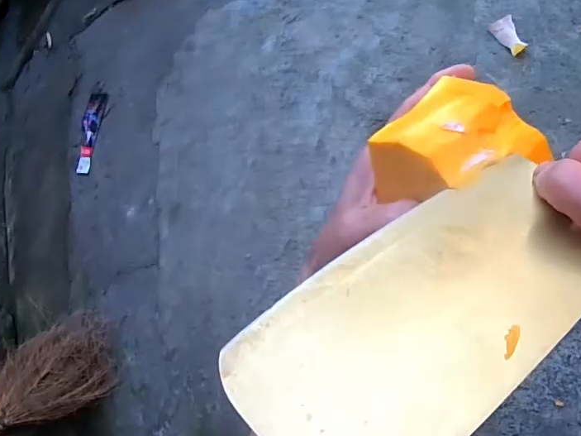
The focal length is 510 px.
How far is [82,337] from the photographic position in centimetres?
92.6

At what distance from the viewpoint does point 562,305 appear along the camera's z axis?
0.546 ft

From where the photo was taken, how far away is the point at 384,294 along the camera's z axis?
181 millimetres

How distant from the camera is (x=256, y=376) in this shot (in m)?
0.17

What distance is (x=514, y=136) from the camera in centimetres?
23.6

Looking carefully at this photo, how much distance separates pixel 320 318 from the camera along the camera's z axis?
0.583ft

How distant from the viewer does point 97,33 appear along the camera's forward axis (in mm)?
1288

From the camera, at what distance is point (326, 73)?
761 millimetres

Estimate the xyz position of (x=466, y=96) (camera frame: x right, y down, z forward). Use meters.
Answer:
(0.084, -0.062, 0.241)

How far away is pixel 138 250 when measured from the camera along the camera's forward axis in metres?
0.96
